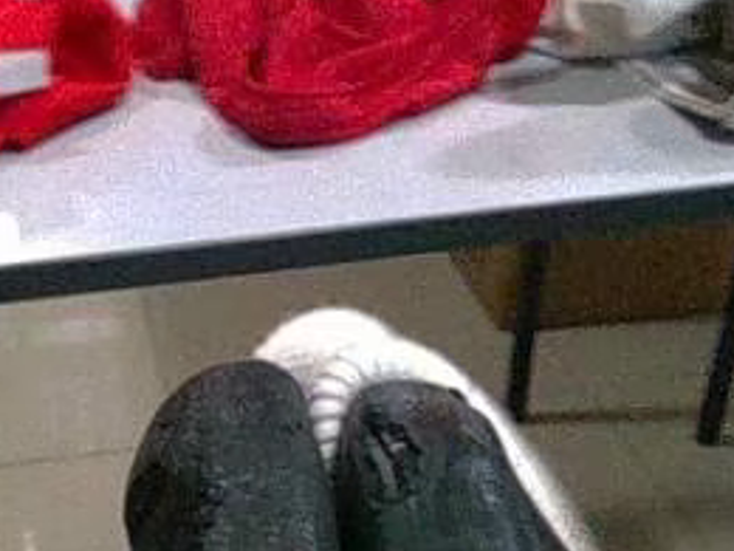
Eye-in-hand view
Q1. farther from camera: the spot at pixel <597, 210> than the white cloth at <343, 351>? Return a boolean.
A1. true

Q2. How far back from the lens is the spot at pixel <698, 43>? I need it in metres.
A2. 0.562 metres

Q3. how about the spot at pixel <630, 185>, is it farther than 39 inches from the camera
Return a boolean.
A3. false

